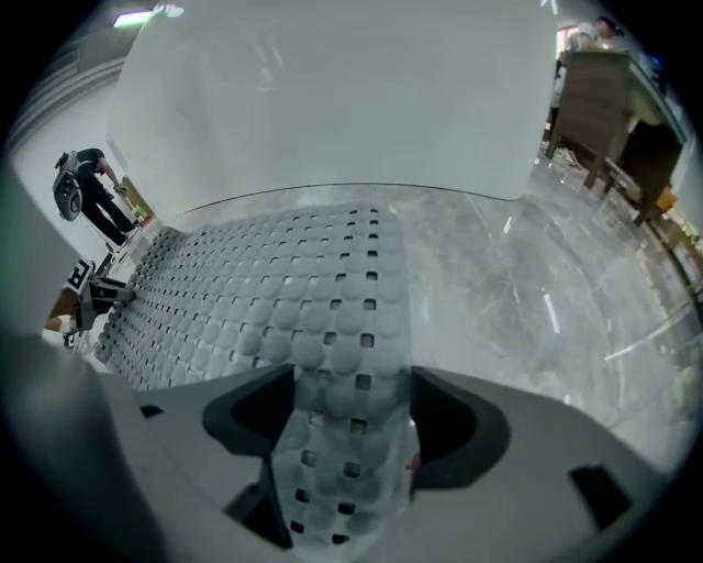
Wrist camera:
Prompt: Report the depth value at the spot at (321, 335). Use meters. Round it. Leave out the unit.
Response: 0.10

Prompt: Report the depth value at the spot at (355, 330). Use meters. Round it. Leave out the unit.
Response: 0.10

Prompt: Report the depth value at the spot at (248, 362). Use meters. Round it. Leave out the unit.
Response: 0.09

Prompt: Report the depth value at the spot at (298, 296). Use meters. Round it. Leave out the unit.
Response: 0.11

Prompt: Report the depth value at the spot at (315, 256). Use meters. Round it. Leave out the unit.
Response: 0.12

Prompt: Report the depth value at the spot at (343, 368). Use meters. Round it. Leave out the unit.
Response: 0.09

